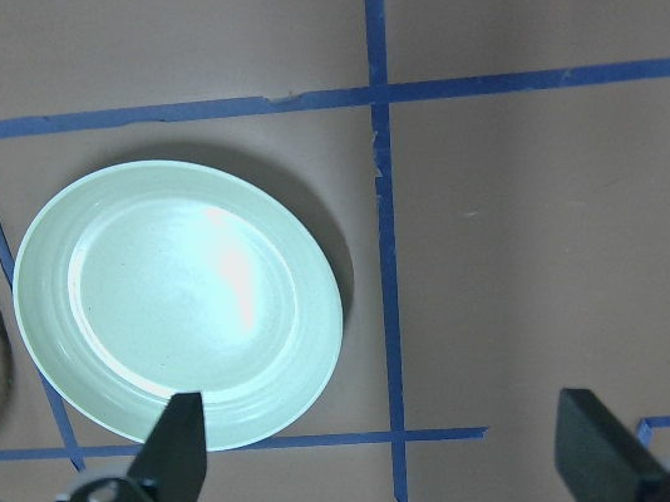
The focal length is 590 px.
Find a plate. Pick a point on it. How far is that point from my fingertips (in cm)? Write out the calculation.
Where the fingertips would meet: at (379, 404), depth ≈ 15.9 cm
Plate: at (167, 279), depth ≈ 36.1 cm
Forward = object depth − fingertip depth = 36.1 − 15.9 = 20.2 cm
Right of the fingertips ≈ -11.6 cm
Down from the fingertips ≈ -2.8 cm
Straight-line distance = √(forward² + right² + down²) = √(20.2² + (-11.6)² + (-2.8)²) = 23.5 cm
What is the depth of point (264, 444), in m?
0.420
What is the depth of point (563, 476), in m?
0.140
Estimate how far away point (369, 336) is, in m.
0.379
